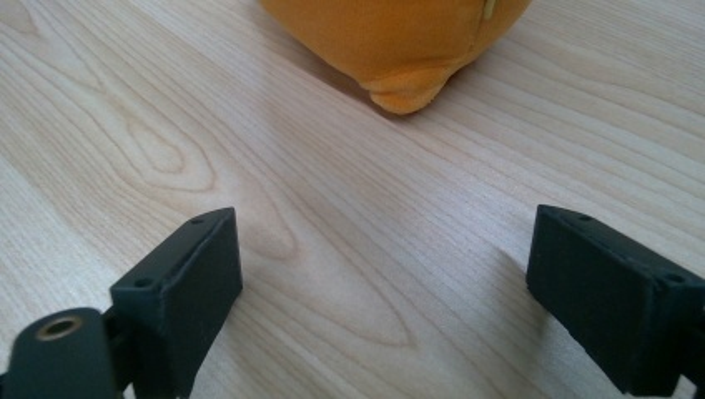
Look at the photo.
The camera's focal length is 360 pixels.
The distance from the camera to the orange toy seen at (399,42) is 10.2 centimeters.
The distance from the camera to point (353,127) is 12.9 centimeters.
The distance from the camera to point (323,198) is 11.6 centimeters.
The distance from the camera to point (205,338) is 6.9 centimeters.
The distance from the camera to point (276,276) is 10.3 centimeters.
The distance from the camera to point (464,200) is 11.5 centimeters.
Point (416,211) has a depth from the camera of 11.3 centimeters.
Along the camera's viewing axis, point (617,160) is 12.2 centimeters out.
